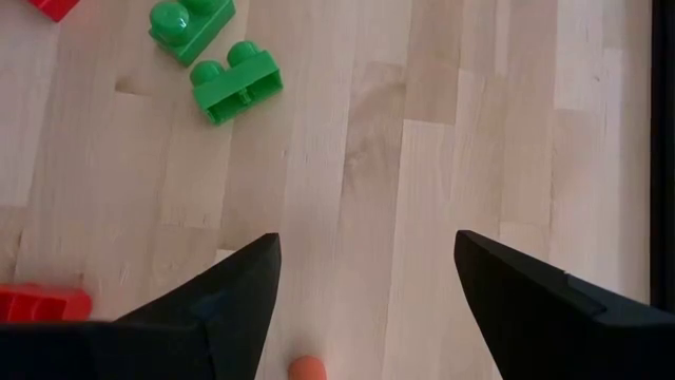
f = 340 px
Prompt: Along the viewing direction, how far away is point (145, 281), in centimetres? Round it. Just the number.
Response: 26

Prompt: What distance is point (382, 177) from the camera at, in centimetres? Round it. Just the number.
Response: 29

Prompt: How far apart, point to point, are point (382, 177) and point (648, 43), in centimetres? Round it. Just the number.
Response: 30

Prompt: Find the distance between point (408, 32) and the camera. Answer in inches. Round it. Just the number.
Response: 12

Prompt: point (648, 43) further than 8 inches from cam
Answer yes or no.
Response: yes

